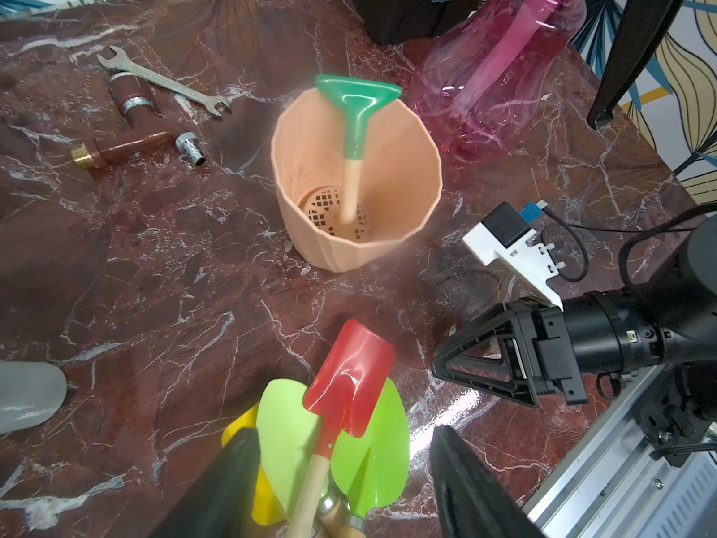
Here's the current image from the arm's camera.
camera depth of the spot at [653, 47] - 23.5 cm
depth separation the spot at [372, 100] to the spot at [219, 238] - 6.3 cm
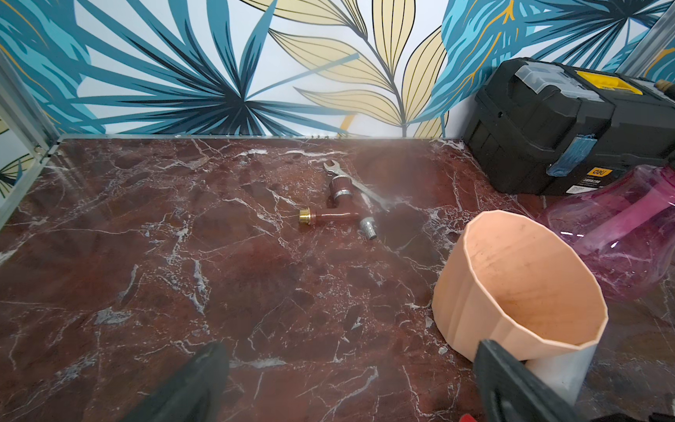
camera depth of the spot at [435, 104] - 57.6 cm
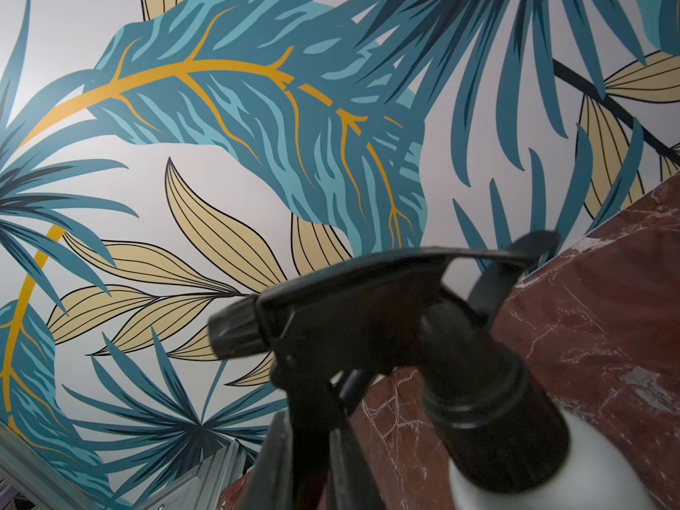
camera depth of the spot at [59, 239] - 35.2 cm
